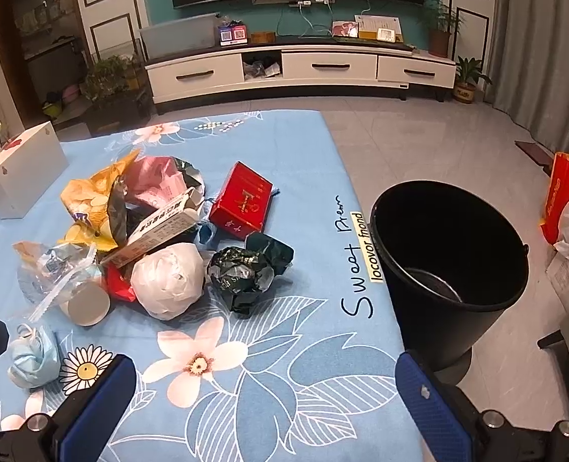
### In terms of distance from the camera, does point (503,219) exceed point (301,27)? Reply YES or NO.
NO

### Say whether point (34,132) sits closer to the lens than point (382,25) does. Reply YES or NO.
YES

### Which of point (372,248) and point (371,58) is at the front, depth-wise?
point (372,248)

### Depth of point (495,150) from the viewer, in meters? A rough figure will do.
1.4

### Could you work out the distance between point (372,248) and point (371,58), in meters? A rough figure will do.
1.8

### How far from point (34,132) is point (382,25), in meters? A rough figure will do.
2.2

